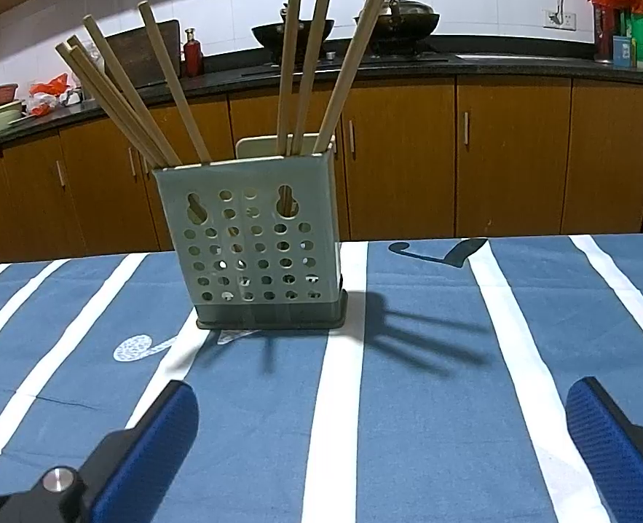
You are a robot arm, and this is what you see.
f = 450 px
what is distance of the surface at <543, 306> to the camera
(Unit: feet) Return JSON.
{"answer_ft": 1.1}

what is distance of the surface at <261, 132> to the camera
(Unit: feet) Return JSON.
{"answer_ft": 4.8}

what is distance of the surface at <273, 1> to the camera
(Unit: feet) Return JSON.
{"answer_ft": 5.7}

